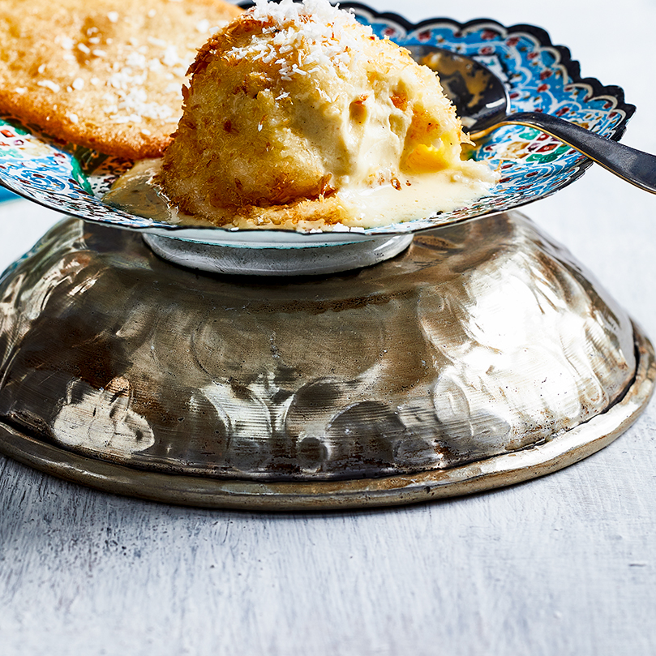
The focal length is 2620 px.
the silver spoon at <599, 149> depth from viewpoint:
60.7 cm
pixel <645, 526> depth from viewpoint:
59.5 cm
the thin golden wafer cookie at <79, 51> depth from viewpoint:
68.6 cm
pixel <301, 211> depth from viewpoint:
60.5 cm
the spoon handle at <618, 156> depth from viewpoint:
60.4 cm
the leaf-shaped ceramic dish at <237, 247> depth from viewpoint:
60.7 cm
